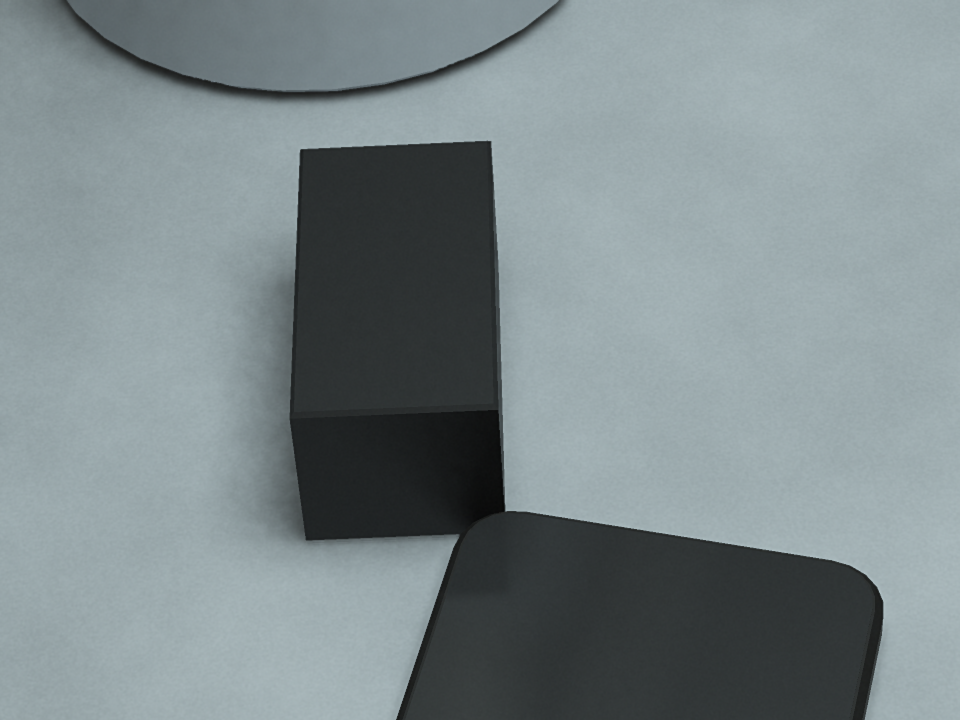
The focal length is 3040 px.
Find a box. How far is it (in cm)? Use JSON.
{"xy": [397, 341], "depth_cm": 54.2}
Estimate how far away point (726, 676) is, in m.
0.519
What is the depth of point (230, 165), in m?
0.627
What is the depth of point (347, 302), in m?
0.549
